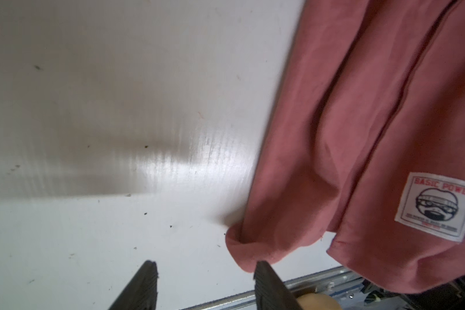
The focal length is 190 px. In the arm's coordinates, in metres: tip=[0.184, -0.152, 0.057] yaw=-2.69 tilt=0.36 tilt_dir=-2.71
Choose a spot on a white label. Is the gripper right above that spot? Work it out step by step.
White label: pixel (432, 207)
Spot straight below the gripper: (177, 201)
Gap right in the image ≈ 0.188 m
Gap up in the image ≈ -0.010 m
Image right, in the arm's axes = (cos(yaw), sin(yaw)) = (cos(-2.69), sin(-2.69)) = (-0.900, -0.436)
Image up, in the arm's axes = (-sin(yaw), cos(yaw)) = (0.436, -0.900)
Move = gap right × image right + gap up × image up = 0.188 × (-0.900, -0.436) + (-0.010) × (0.436, -0.900) = (-0.174, -0.073) m
New position = tip + move = (0.184, -0.152) + (-0.174, -0.073) = (0.010, -0.225) m
Distance to move = √((-0.174)² + (-0.073)²) = 0.189 m
Lined up (within 0.02 m)? 0.189 ≥ 0.02, so no
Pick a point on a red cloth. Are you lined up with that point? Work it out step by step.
Red cloth: pixel (380, 113)
Spot straight below the gripper: (177, 201)
Gap right in the image ≈ 0.165 m
Gap up in the image ≈ 0.050 m
Image right, in the arm's axes = (cos(yaw), sin(yaw)) = (cos(-2.69), sin(-2.69)) = (-0.900, -0.436)
Image up, in the arm's axes = (-sin(yaw), cos(yaw)) = (0.436, -0.900)
Move = gap right × image right + gap up × image up = 0.165 × (-0.900, -0.436) + 0.050 × (0.436, -0.900) = (-0.127, -0.117) m
New position = tip + move = (0.184, -0.152) + (-0.127, -0.117) = (0.057, -0.269) m
Distance to move = √((-0.127)² + (-0.117)²) = 0.173 m
Lined up (within 0.02 m)? 0.173 ≥ 0.02, so no
